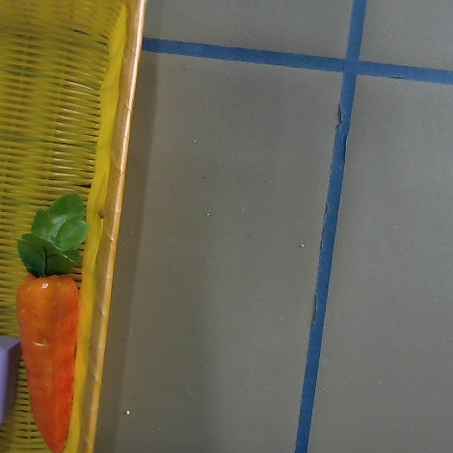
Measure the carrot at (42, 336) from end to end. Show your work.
Real span ≈ 16.2 cm
Edge pixels: (35, 419), (56, 200)
Span in the image = √((56 - 35)² + (419 - 200)²) = 220 px
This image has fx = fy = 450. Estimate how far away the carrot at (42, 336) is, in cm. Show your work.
Depth = focal length · real span / span in the image = 450 · 16.2 / 220 = 33.1 cm
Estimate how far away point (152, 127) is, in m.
0.342
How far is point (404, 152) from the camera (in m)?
0.342
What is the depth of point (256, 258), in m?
0.349
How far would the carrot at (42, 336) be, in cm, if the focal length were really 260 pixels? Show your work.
Depth = focal length · real span / span in the image = 260 · 16.2 / 220 = 19.1 cm
